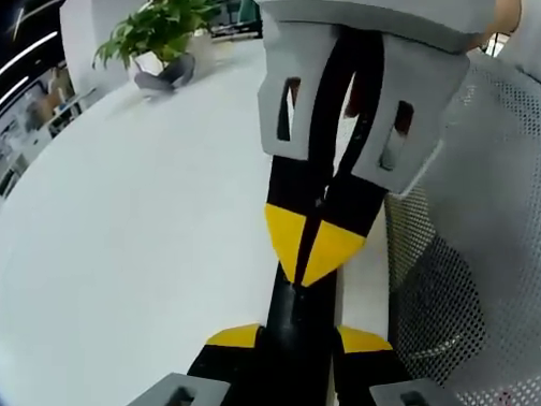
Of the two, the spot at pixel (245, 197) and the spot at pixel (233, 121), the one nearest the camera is the spot at pixel (245, 197).
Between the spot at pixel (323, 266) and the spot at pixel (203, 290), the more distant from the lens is the spot at pixel (203, 290).
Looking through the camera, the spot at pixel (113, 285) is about 15.5cm away.
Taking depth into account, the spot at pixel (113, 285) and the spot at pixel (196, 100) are 37.9cm apart.
